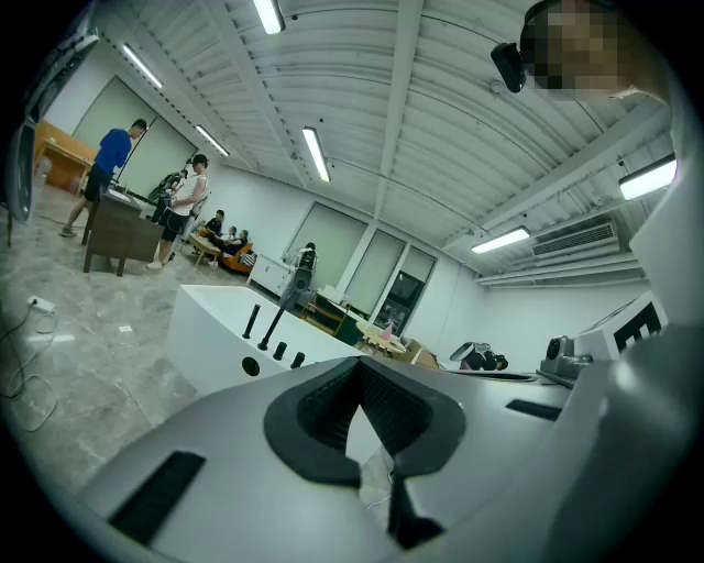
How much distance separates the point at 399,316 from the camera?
146.99 inches

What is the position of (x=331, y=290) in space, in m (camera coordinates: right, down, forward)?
(-0.352, 0.201, 2.668)

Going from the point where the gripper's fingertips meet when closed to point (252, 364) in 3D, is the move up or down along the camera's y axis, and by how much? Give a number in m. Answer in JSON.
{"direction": "down", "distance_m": 0.385}

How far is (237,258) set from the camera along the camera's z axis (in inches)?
122.70

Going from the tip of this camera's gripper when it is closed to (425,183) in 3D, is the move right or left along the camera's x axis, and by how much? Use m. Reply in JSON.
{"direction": "right", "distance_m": 1.043}

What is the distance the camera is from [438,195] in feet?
7.236

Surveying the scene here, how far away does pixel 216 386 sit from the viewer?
0.689 meters

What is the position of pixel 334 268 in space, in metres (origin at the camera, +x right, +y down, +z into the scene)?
(-0.425, -0.224, 3.809)

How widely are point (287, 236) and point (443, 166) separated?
136.17 inches

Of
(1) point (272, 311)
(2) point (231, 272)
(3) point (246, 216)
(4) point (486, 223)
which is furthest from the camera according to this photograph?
(3) point (246, 216)

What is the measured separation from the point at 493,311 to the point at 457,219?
2270 mm

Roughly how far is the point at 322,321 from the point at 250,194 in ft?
12.820

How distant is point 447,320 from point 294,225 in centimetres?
425.7

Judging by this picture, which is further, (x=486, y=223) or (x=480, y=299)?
(x=480, y=299)

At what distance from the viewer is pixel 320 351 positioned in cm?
132.5

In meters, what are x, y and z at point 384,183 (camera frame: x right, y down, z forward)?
(0.483, -1.486, 2.349)

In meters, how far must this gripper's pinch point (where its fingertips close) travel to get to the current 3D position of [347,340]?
3.050

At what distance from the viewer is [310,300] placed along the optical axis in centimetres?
282.4

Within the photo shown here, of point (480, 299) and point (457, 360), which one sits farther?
point (480, 299)

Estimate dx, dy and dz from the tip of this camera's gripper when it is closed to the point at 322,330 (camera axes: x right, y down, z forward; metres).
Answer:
(-0.503, 0.793, 2.491)

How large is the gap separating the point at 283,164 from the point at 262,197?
106.5 centimetres

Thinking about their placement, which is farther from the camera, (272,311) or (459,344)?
(459,344)

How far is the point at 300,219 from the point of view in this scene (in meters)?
3.827

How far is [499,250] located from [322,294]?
3268 millimetres

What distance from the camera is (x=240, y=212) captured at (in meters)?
3.756

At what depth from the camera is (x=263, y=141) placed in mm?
2599

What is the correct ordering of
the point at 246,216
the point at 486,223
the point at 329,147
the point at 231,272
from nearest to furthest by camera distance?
1. the point at 486,223
2. the point at 329,147
3. the point at 231,272
4. the point at 246,216
